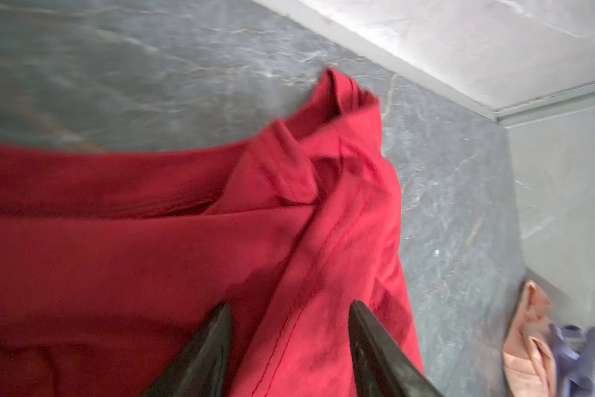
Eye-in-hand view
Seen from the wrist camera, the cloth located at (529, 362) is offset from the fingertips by 320 millimetres to the right.
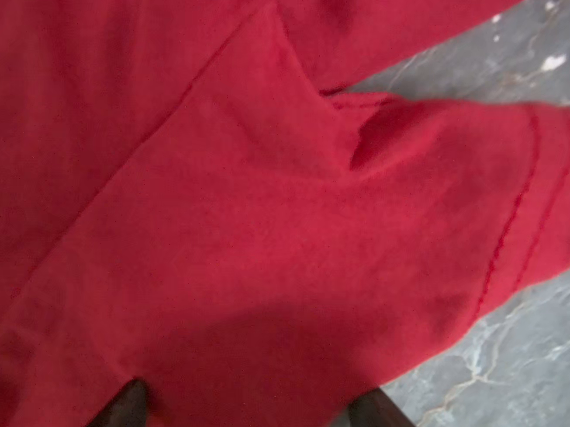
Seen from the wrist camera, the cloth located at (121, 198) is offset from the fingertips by 37 millimetres to the left.
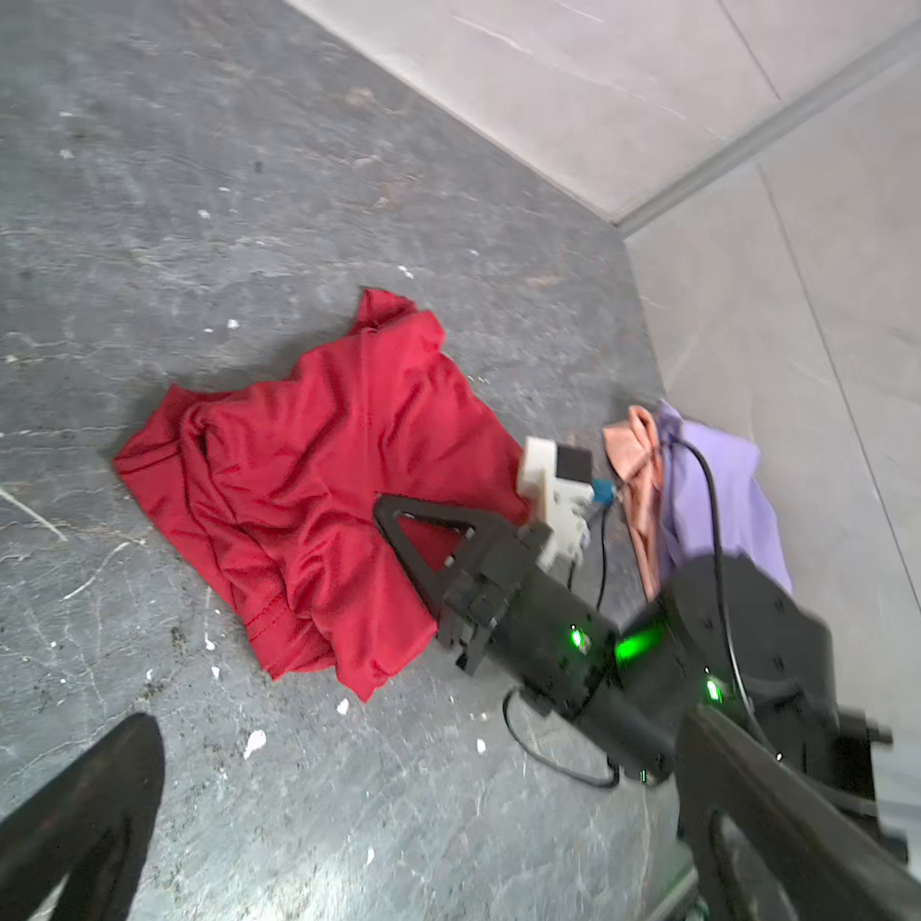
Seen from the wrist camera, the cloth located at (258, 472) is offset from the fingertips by 88 millimetres to the left.
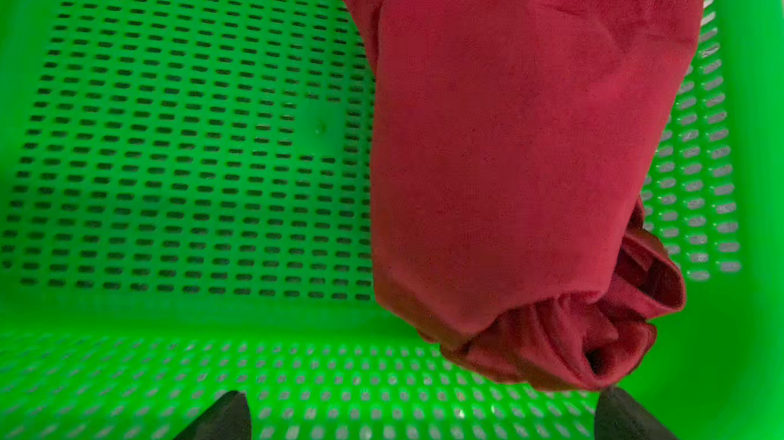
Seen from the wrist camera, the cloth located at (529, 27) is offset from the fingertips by 43 millimetres to the right.
